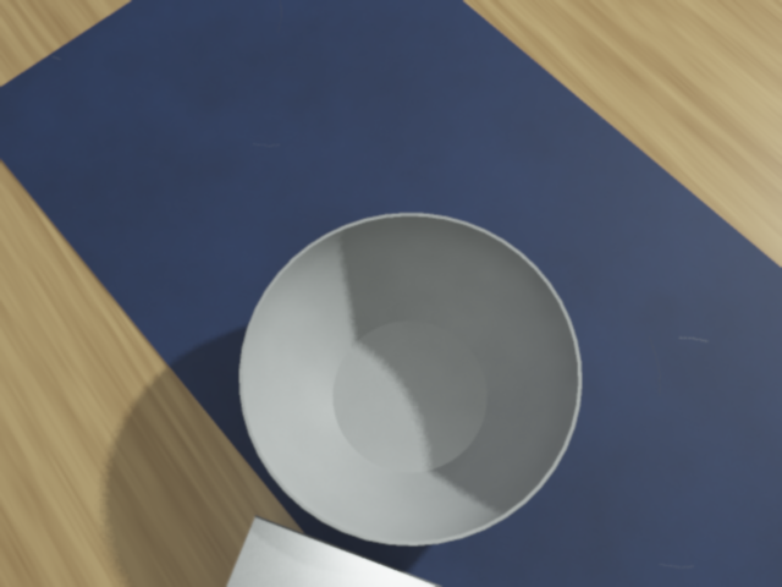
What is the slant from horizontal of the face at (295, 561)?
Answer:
0°.
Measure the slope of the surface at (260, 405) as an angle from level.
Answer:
66°.
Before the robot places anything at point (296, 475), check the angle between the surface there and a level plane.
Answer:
62°.
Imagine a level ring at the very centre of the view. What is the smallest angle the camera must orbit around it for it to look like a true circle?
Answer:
21°.
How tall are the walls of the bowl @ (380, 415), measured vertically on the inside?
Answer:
4.0 cm.
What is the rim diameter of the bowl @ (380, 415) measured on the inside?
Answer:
11.4 cm.
